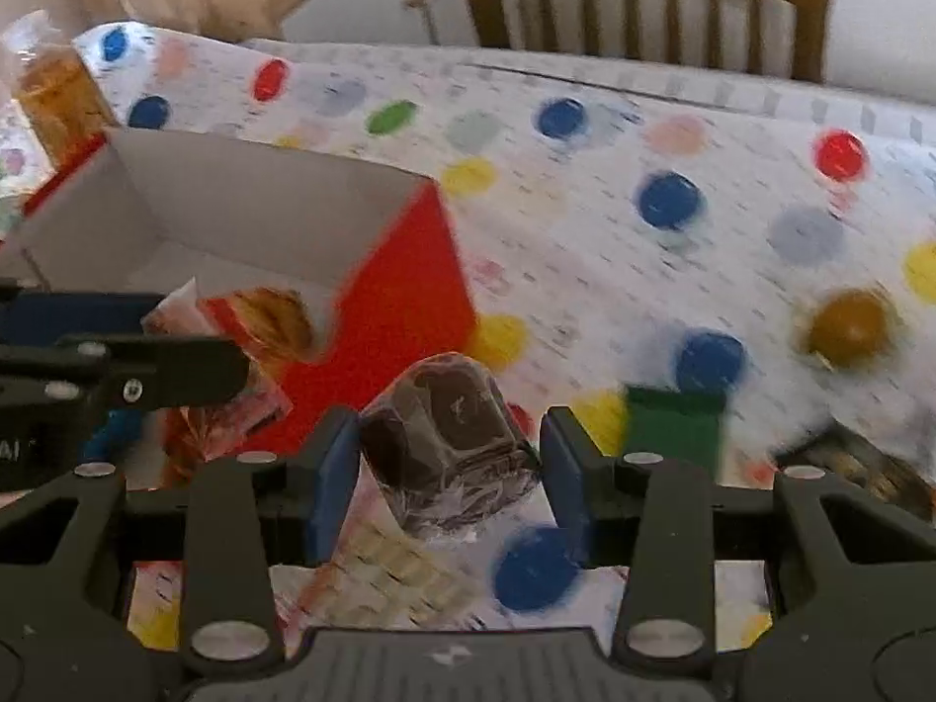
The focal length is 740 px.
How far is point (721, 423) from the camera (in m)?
0.333
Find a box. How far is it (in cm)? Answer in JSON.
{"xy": [157, 209], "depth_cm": 51.2}
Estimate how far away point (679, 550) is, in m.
0.071
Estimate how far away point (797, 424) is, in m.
0.326
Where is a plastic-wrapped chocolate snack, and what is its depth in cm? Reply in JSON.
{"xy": [448, 454], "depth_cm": 12.7}
